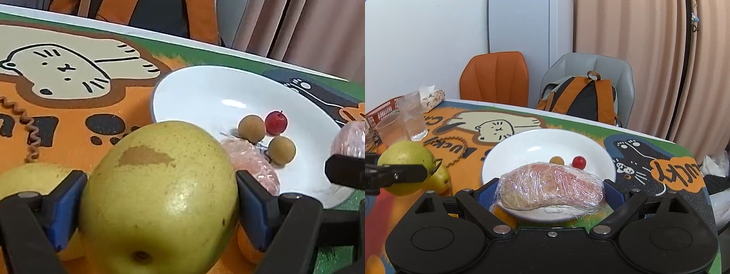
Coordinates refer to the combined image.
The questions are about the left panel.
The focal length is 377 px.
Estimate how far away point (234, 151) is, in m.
0.310
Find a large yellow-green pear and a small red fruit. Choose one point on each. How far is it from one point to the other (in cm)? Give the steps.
Large yellow-green pear: pixel (160, 196), depth ≈ 10.9 cm
Small red fruit: pixel (275, 121), depth ≈ 37.7 cm
Gap across the image ≈ 11.9 cm
Depth gap = 37.7 − 10.9 = 26.8 cm
Straight-line distance = √(gap across the image² + depth gap²) = √(11.9² + 26.8²) = 29.3 cm
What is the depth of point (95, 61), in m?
0.437
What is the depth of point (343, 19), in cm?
171.8
